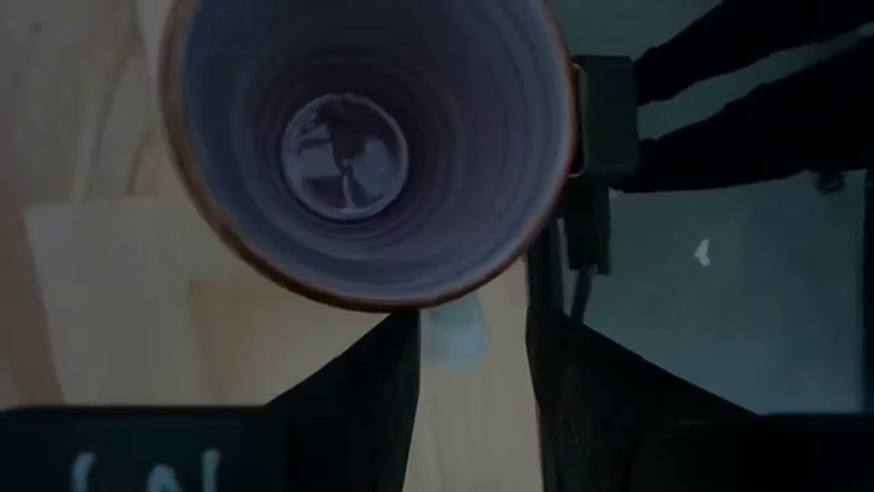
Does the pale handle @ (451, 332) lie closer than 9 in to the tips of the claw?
yes
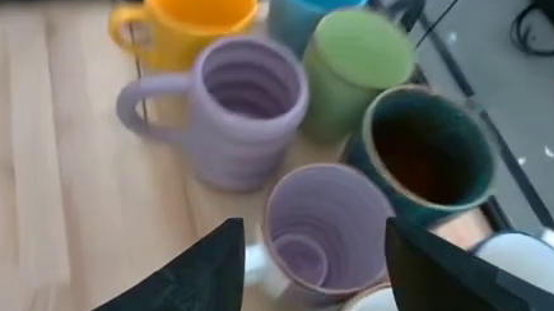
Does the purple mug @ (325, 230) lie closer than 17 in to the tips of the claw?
yes
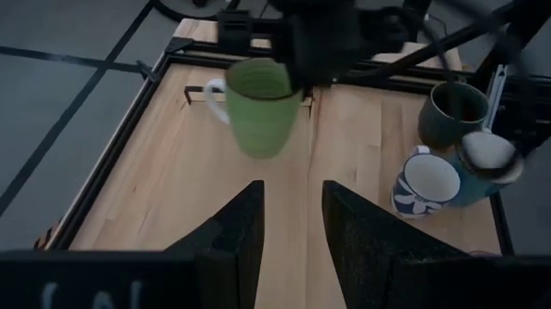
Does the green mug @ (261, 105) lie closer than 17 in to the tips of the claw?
yes
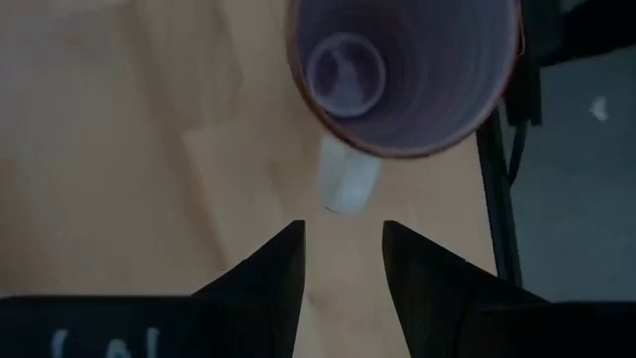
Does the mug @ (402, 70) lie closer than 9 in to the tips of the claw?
yes
